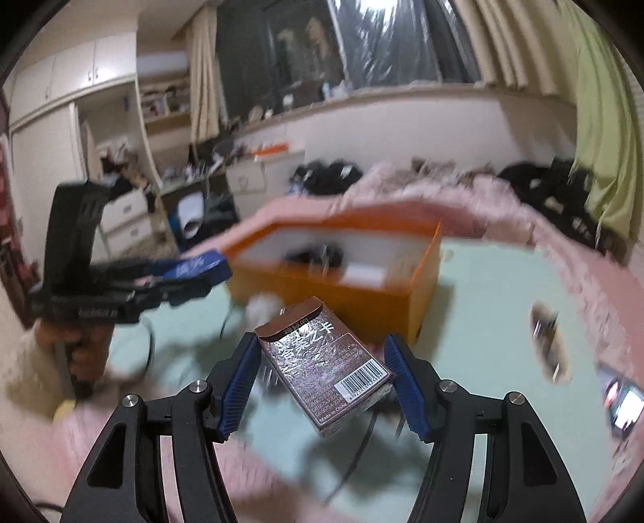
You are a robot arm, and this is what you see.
How far from the camera would you say the spot at x=426, y=264 is? Measure in cm.
=> Roughly 18.4 cm
Would you say the spot at x=123, y=310 or the spot at x=407, y=93 is farther from the camera?
=> The spot at x=407, y=93
i need the depth for the spot at x=330, y=397
Measure in cm.
=> Roughly 8.7 cm
I'd like to know which is nearer the camera: the spot at x=510, y=270 or the spot at x=399, y=123.
=> The spot at x=510, y=270
What distance separates the spot at x=399, y=123 from the spot at x=426, y=264? Measure in cm.
=> Roughly 133.9 cm
Give me the depth of the spot at x=194, y=363. Measure in cm.
=> Roughly 21.7 cm
